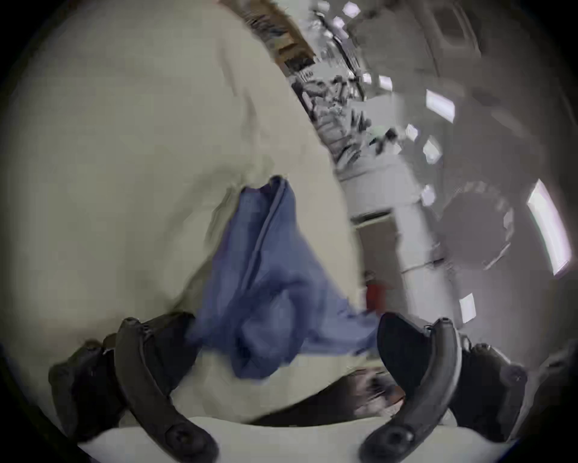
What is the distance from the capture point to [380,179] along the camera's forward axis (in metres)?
3.062

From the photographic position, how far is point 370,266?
48.16 inches

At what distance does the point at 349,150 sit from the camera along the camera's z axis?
241.4 cm

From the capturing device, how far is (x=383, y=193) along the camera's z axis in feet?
9.490

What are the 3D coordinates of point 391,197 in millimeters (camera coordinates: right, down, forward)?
(1896, -639, 2788)

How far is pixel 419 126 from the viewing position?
13.739ft

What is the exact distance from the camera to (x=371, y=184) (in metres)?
3.104

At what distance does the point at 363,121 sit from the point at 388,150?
195.5 centimetres

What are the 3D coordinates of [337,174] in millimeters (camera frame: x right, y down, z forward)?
(1073, -1269, 3570)

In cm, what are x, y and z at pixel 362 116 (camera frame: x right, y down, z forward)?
(101.4, -161.6, 189.5)

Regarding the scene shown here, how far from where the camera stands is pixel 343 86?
2555 mm

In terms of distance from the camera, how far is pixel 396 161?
3.077 metres

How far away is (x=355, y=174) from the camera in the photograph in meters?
3.381
